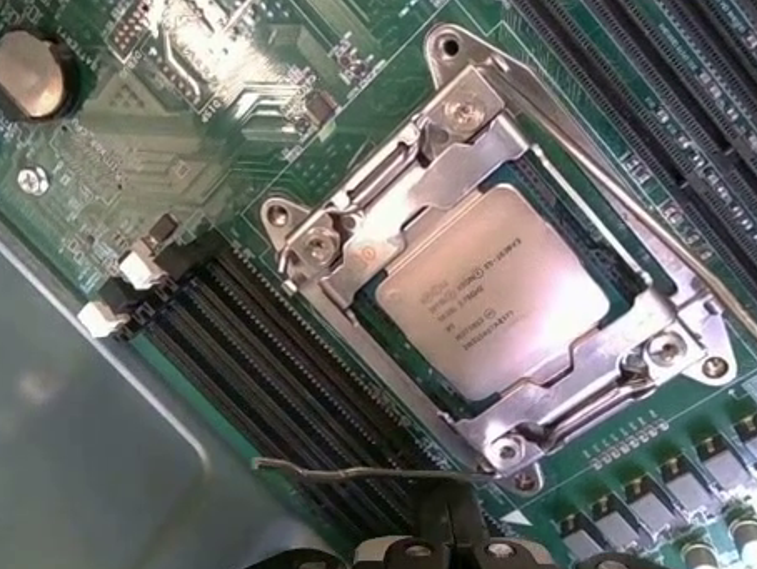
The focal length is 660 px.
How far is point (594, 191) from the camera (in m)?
0.140
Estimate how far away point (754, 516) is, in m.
0.163
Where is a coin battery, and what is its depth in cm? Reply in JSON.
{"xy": [34, 70], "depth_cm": 15.6}
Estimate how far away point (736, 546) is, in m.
0.161
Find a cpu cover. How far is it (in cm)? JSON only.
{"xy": [384, 219], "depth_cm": 14.9}
